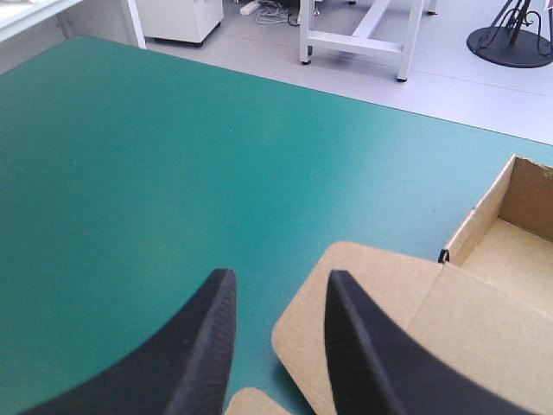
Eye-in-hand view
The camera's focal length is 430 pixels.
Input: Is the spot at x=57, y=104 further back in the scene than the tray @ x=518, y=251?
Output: yes
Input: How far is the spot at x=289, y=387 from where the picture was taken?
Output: ~40.2 cm
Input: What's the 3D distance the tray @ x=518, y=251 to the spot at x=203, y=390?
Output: ~52.1 cm
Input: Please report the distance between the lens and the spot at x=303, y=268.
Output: ~49.7 cm
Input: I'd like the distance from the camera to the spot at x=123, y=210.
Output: ~57.5 cm
